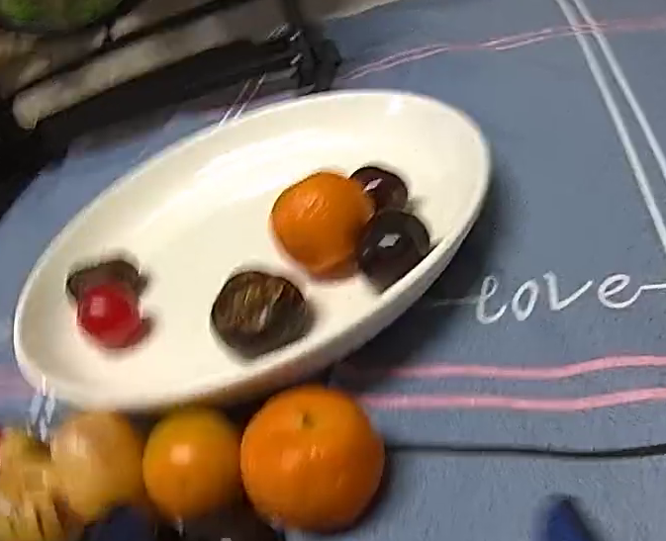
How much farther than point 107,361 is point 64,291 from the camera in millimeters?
49

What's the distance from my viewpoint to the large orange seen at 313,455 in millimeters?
168

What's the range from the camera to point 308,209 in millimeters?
256

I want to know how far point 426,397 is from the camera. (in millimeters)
209

